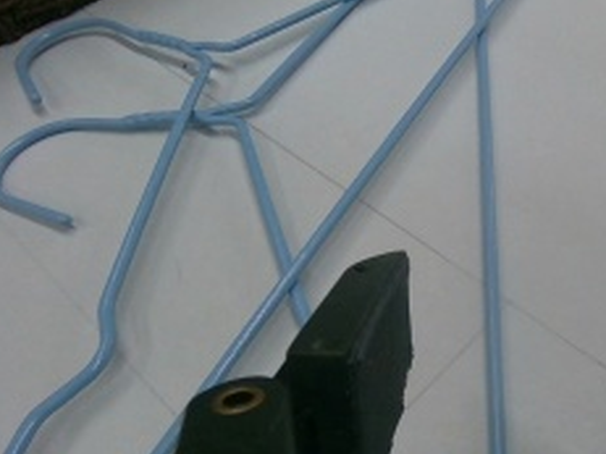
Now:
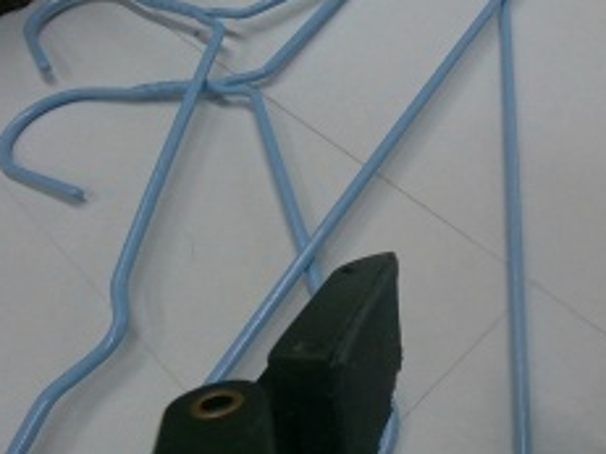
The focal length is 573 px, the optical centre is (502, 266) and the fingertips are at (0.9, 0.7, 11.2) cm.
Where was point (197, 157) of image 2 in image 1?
[184, 185]
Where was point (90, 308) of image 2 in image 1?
[78, 331]
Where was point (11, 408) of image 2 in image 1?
out of view
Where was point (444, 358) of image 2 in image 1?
[424, 373]
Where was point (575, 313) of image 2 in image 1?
[550, 329]
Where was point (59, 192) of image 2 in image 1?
[47, 220]
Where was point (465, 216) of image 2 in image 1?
[443, 238]
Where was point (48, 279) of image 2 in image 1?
[36, 304]
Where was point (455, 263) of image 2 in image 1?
[433, 284]
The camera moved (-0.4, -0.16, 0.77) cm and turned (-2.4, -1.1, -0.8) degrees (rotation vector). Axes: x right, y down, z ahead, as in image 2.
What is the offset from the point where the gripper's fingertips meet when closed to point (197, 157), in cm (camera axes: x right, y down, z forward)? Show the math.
Same point in image 1: (184, 185)
Lens distortion: small
Corrected for the turn = (184, 185) rotated by (2.4, 1.1, 0.8) degrees = (197, 157)
Disparity in x = 197 - 197 = 0 px, too small to triangulate
Depth by eye: about 21.3 cm
Right of the camera = (x - centre x) * depth / focal length = (197 - 502) * 21.3 / 573 = -11.3 cm
Down from the camera = (y - centre y) * depth / focal length = (157 - 266) * 21.3 / 573 = -4.1 cm
From the fingertips = (right, down, depth) - fingertips = (-11.3, -4.1, 21.3) - (0.9, 0.7, 11.2) = (-12.2, -4.8, 10.1) cm
Between the fingers? no
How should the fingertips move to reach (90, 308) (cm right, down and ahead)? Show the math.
Same point in image 1: (78, 331)
Lens distortion: small
Corrected for the turn = (78, 331) rotated by (2.4, 1.1, 0.8) degrees = (96, 300)
Disparity in y = 300 - 308 = -8 px, too small to triangulate
Depth by eye: about 17.9 cm
Right of the camera = (x - centre x) * depth / focal length = (90 - 502) * 17.9 / 573 = -12.9 cm
Down from the camera = (y - centre y) * depth / focal length = (308 - 266) * 17.9 / 573 = 1.3 cm
From the fingertips = (right, down, depth) - fingertips = (-12.9, 1.3, 17.9) - (0.9, 0.7, 11.2) = (-13.8, 0.6, 6.7) cm
Between the fingers? no
